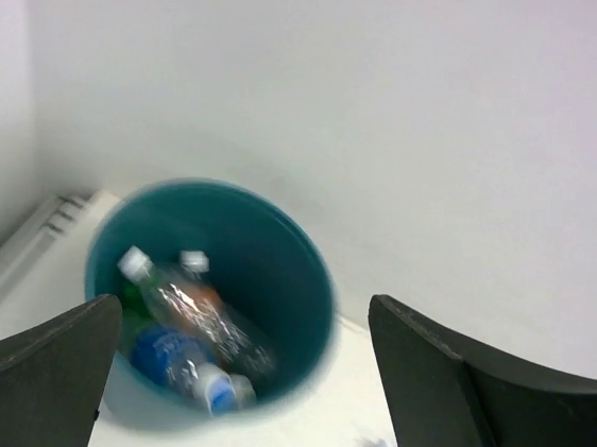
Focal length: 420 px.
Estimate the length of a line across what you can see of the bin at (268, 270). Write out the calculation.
Real size ≈ 24.4 cm
Edge pixels: (115, 211), (327, 343)
Size in pixels = sqrt((327 - 115)^2 + (343 - 211)^2) = 250 px
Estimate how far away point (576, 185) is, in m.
0.469
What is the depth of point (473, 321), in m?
0.672
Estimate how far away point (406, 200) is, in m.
0.550
